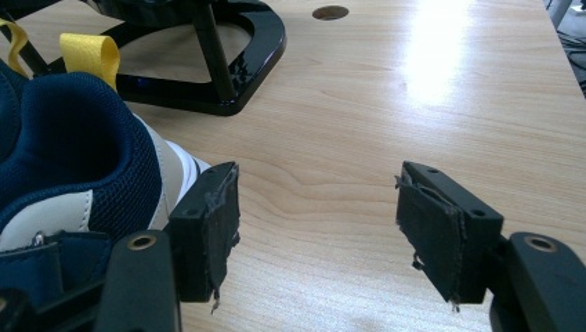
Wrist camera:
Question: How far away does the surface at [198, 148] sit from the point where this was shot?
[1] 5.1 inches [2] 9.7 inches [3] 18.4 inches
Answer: 2

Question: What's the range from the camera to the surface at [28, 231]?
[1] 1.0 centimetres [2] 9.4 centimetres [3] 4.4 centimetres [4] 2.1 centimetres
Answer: 2

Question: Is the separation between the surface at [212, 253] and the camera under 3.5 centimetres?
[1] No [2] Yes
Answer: 1

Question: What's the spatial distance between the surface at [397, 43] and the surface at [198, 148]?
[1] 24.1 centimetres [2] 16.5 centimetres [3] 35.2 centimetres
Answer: 1

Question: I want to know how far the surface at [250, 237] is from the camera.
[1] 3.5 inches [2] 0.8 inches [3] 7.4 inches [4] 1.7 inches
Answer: 3

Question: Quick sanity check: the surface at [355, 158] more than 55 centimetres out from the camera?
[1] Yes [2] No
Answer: 2

